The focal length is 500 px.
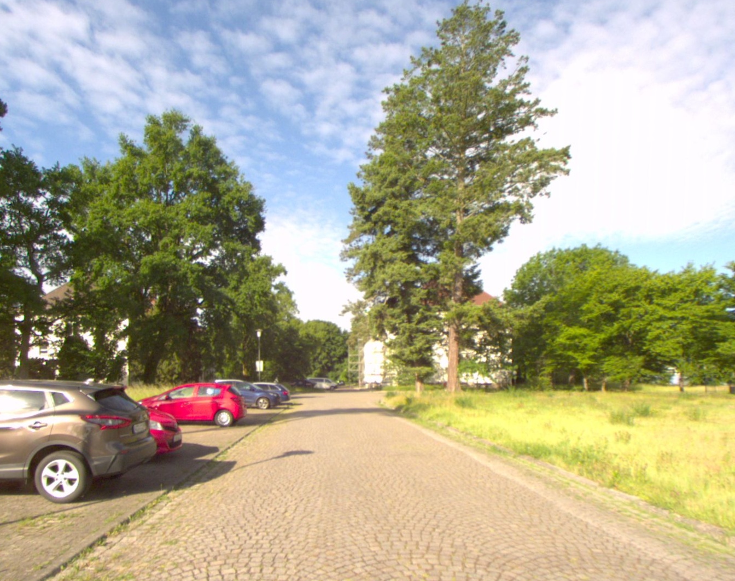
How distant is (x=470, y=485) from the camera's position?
7458 mm

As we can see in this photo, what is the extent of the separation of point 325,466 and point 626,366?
40799 mm

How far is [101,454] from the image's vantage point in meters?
5.85

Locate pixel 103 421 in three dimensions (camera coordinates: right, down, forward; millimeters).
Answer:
(-3523, 1707, 6142)

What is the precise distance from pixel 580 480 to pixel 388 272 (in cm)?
3012

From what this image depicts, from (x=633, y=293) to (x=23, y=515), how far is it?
46.1m

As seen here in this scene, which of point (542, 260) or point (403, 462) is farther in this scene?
point (542, 260)

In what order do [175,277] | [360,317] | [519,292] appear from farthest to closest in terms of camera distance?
[519,292], [360,317], [175,277]

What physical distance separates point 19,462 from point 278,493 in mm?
3339

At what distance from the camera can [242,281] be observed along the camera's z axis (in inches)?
2061

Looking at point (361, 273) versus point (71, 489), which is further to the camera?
point (361, 273)

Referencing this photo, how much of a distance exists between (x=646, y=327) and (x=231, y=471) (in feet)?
145

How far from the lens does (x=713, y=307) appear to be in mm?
34024

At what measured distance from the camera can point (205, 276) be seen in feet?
151

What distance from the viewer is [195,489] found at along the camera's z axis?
24.0 feet

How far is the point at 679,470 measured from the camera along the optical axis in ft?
28.0

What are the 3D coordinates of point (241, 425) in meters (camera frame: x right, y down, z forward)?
(-4.70, 4.93, 17.42)

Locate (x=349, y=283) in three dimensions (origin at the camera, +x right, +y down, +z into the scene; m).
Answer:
(-1.83, -0.42, 45.51)

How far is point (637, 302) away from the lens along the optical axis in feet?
142

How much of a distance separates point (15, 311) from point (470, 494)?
35.6 meters

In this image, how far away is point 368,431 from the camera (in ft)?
48.6

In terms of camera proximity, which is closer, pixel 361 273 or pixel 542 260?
pixel 361 273

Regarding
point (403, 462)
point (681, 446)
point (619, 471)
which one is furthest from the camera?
point (681, 446)
